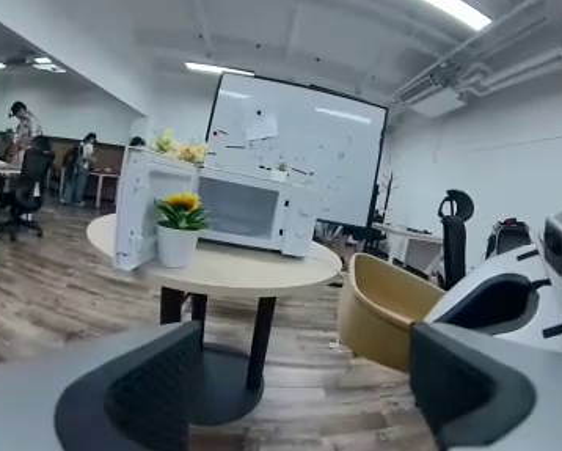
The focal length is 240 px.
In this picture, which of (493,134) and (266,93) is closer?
(266,93)

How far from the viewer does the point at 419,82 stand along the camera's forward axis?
2.902 metres

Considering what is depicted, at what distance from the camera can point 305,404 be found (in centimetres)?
100.7

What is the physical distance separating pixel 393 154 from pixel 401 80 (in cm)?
171.2

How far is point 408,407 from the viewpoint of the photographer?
97.2 centimetres

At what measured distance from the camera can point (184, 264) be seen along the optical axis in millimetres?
564

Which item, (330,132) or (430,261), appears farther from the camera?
(430,261)

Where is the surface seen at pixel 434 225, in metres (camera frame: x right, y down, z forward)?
(2.542, 0.021, 3.471)

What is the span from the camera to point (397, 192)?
177.65 inches

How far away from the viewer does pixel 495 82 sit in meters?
1.948

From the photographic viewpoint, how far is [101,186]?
14.549 ft

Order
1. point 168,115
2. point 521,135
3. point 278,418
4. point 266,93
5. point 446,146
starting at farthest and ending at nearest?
1. point 168,115
2. point 446,146
3. point 521,135
4. point 266,93
5. point 278,418

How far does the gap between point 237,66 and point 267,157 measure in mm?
3898

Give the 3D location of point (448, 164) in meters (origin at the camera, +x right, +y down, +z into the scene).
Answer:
(2.760, -1.009, 3.285)

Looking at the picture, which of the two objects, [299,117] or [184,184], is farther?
[299,117]

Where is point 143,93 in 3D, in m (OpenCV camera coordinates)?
(-2.880, -2.653, 4.181)

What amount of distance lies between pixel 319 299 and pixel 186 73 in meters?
5.088

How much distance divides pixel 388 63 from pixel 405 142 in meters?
1.796

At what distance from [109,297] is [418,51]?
4.620 metres

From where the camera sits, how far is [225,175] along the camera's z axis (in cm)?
78.0

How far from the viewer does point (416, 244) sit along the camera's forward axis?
3683mm

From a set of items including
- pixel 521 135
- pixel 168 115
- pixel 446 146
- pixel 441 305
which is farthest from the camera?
pixel 168 115

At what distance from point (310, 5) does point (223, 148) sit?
2377 millimetres
